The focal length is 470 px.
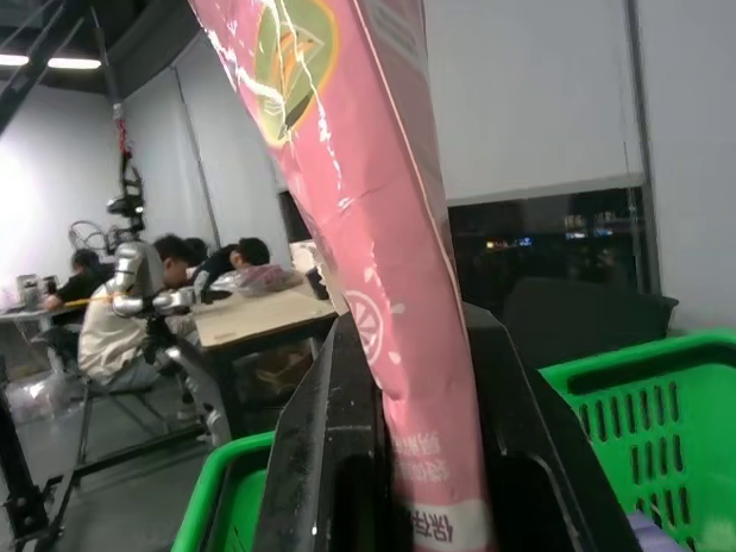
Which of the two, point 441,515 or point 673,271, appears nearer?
point 441,515

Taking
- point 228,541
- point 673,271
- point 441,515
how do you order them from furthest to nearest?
point 673,271, point 228,541, point 441,515

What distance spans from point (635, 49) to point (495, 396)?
3.127 feet

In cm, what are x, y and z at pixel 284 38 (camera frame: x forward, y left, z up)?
(6.4, 1.2, 3.3)

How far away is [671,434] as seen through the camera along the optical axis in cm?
33.9

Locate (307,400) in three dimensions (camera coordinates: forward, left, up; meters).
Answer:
(0.068, 0.009, -0.018)

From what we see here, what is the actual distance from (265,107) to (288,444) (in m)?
0.049

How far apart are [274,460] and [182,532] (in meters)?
0.236

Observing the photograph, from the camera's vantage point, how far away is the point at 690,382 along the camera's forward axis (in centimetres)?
33.8

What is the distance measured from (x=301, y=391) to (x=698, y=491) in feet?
1.299

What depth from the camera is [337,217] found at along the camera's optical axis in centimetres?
6.3

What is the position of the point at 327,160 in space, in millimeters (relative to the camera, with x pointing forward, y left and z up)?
(62, 5, 15)

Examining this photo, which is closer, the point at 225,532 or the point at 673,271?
the point at 225,532

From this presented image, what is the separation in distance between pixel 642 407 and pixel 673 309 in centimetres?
57.3

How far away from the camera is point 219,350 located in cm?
123.3

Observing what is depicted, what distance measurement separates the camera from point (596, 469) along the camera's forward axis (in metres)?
0.057

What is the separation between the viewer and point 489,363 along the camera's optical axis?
0.230 ft

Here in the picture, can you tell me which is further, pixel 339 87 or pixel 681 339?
pixel 681 339

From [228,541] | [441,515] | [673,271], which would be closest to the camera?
[441,515]

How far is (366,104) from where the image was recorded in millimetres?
60

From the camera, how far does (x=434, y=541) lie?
0.059 m

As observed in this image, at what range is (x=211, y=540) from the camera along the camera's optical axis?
251 mm
